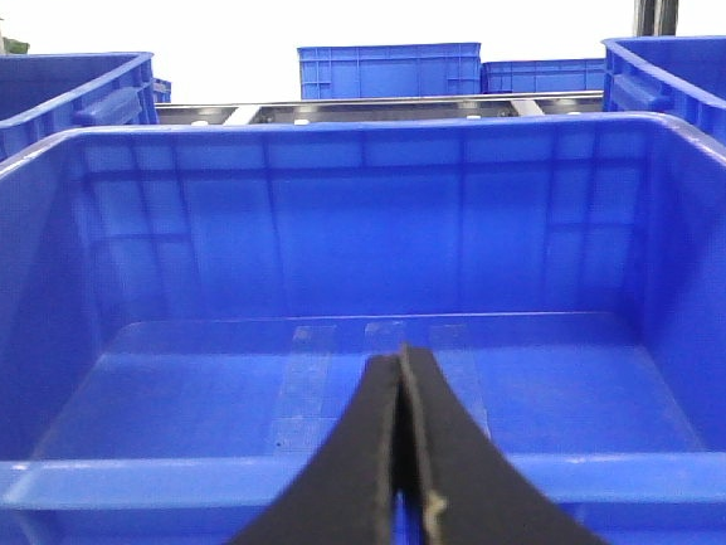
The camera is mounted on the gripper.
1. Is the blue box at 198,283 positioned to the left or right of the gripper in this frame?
left
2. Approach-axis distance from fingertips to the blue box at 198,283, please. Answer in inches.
12.9
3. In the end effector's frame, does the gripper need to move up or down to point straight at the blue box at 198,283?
down
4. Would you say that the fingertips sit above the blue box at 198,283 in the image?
no
